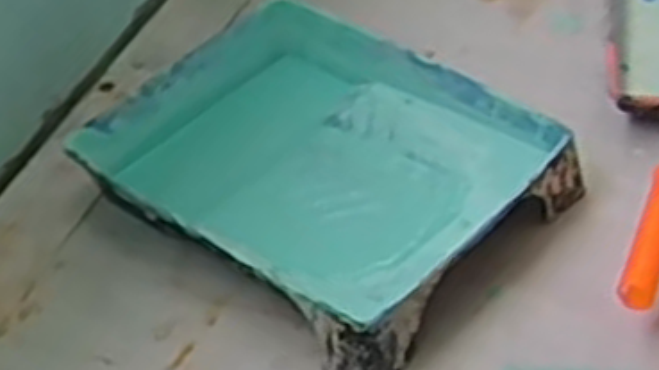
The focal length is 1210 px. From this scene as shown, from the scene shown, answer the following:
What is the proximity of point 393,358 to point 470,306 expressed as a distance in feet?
0.271

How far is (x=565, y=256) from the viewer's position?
0.941 m

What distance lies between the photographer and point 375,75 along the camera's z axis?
1.049m

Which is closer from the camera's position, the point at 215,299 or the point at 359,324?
the point at 359,324

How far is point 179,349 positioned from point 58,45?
33.2cm

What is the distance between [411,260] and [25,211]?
34.2cm

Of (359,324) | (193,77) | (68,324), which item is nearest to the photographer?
(359,324)

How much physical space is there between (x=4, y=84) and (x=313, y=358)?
37.1cm

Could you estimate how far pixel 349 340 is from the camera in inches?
32.81

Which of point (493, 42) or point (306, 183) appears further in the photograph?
point (493, 42)

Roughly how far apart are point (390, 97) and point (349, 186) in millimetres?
109

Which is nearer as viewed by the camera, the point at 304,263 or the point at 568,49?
the point at 304,263

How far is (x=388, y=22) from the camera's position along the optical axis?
47.41 inches

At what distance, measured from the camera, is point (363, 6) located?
4.009ft

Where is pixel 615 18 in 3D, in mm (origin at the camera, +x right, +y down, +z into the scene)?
(251, -146, 1051)

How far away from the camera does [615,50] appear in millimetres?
1024

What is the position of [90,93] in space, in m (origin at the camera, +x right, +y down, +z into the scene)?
(-0.222, -0.085, 1.131)

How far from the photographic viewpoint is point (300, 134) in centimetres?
101.7

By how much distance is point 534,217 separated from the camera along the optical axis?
93.5cm

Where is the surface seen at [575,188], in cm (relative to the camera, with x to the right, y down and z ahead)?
(19.6, 0.3, 95.8)

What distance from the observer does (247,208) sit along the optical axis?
94.2 centimetres

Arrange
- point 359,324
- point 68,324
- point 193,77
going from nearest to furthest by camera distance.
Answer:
point 359,324
point 68,324
point 193,77

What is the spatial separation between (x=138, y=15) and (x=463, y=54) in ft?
1.036
